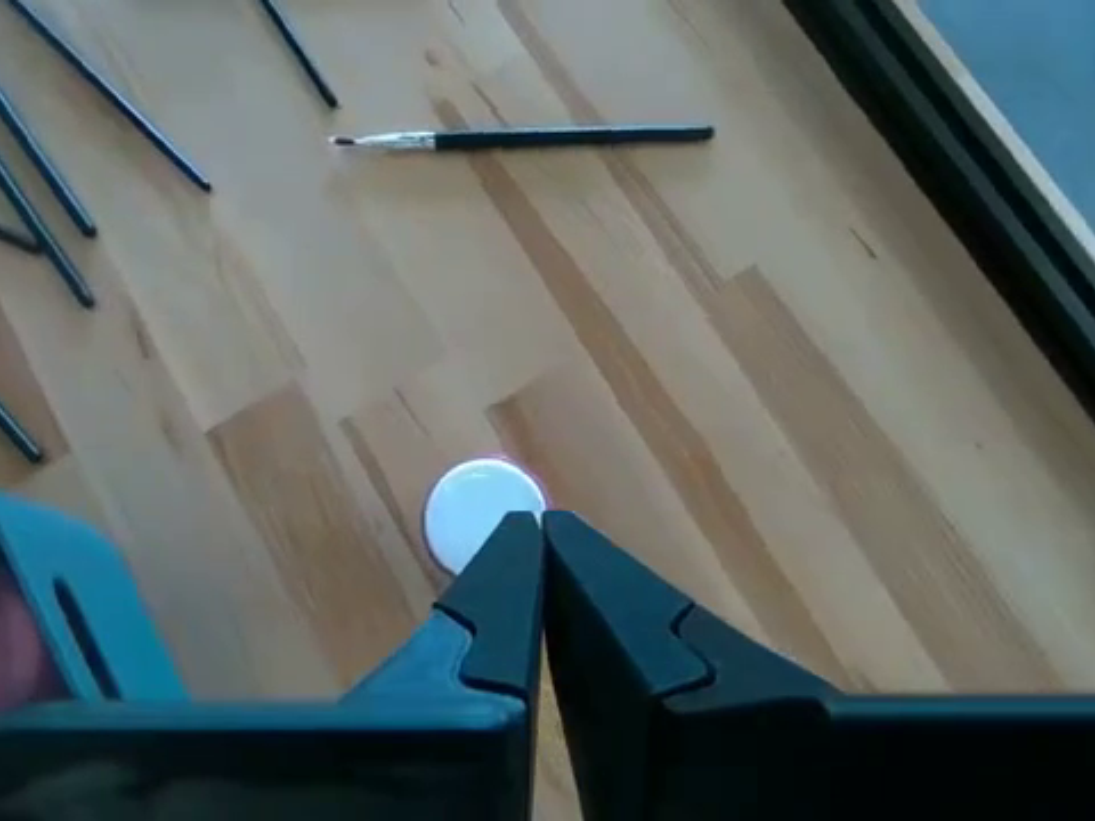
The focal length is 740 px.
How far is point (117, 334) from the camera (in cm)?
27.2
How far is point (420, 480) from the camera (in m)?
0.262
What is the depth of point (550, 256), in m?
0.274
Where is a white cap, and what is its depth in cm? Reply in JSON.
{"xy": [482, 491], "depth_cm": 16.3}
